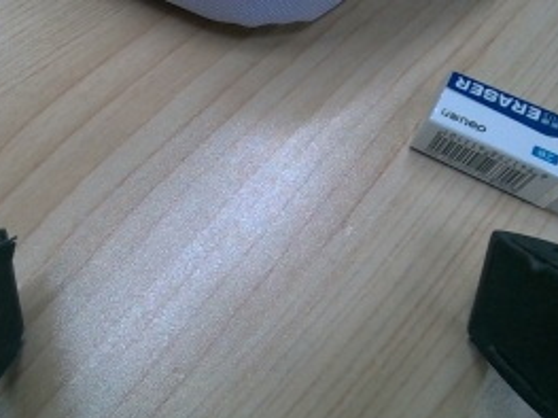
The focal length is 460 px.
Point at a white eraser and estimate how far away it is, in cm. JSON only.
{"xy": [489, 132], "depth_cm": 10.2}
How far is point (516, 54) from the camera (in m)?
0.127
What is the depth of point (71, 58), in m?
0.124
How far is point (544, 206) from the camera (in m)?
0.107
